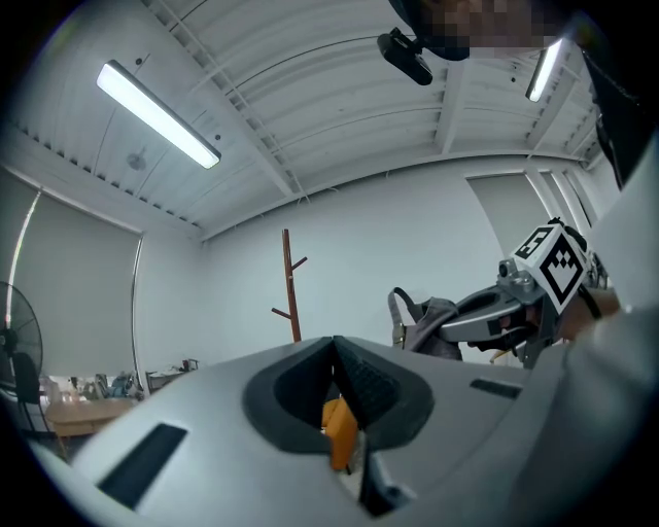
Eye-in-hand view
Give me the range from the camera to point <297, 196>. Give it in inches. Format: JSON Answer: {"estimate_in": 73.0}
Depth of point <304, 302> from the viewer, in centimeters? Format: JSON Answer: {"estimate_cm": 165.3}
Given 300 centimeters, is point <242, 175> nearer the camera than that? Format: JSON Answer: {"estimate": true}
